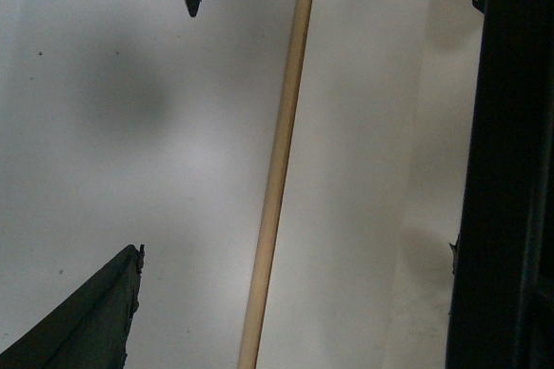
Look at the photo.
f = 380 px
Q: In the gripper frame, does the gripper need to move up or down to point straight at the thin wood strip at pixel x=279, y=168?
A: down
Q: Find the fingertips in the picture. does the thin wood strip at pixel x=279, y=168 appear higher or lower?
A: higher
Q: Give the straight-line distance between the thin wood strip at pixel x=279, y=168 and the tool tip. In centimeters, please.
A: roughly 16.1 cm
